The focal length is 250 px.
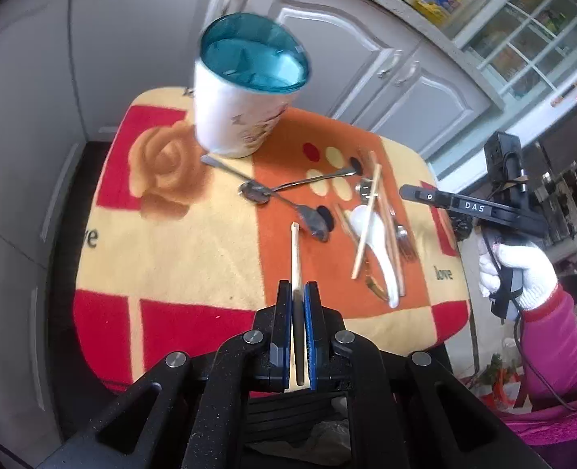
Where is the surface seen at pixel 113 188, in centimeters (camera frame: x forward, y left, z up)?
(21.5, 18.7, 4.8)

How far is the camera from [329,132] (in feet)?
1.26

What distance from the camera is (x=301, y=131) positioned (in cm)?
35.8

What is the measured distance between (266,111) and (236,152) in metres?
0.07

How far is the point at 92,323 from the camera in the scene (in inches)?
6.33

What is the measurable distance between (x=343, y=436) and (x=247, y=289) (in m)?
0.36

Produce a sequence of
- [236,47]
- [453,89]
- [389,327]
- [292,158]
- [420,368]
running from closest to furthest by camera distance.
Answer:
[420,368] → [236,47] → [389,327] → [292,158] → [453,89]

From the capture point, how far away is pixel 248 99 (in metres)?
0.20

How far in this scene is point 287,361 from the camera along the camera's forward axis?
74 millimetres

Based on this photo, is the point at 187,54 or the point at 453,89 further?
the point at 453,89

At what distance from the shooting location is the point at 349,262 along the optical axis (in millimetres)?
296

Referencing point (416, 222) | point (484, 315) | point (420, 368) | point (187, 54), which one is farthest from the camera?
point (484, 315)

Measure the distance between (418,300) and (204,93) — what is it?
0.38 m

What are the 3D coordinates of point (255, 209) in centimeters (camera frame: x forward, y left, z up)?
(27.5, 3.6, 2.8)

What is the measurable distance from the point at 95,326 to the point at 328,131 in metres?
0.41

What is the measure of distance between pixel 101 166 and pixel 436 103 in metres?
1.16

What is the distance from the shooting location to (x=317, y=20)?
41.2 cm

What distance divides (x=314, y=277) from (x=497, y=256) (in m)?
0.21

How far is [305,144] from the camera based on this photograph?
1.148 feet

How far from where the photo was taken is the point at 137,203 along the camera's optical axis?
0.726 ft

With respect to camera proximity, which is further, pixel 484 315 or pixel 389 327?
pixel 484 315

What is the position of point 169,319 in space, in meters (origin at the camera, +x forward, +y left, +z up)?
(0.195, 0.106, -0.076)

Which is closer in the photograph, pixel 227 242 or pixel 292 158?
pixel 227 242
